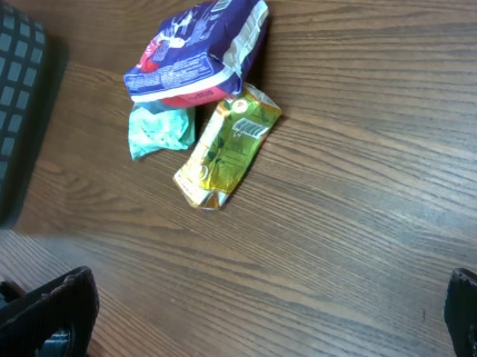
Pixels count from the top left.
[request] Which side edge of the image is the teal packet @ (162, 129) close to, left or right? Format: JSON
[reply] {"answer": "left"}
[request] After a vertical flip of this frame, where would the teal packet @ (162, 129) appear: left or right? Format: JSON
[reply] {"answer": "left"}
